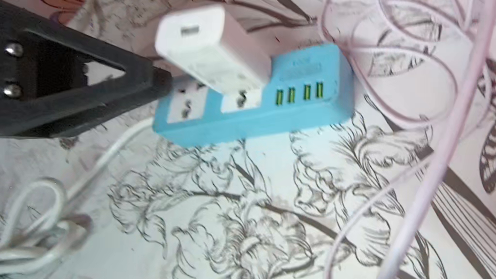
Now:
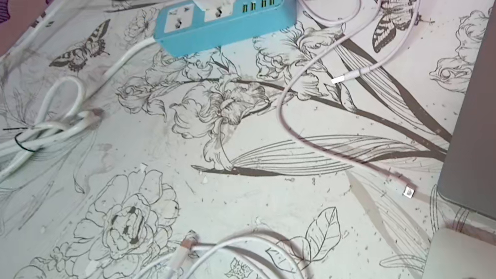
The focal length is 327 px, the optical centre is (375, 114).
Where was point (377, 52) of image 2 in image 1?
[489, 192]
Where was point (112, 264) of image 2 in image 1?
out of view
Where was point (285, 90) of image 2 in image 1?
[338, 238]
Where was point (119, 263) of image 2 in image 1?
out of view
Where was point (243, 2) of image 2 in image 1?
[278, 85]
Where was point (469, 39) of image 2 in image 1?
out of view
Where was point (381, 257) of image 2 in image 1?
out of view
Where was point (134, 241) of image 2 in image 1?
out of view
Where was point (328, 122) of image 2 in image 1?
out of view
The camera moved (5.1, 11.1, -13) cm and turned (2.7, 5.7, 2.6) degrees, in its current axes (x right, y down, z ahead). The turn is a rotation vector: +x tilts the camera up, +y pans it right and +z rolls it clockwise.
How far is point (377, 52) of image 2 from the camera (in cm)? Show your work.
In image 1: (489, 192)
Lens distortion: small, but non-square pixels can throw off triangulation
Estimated depth ≈ 33.6 cm
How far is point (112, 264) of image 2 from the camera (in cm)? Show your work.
In image 1: out of view, so can't triangulate
Estimated depth ≈ 29.4 cm
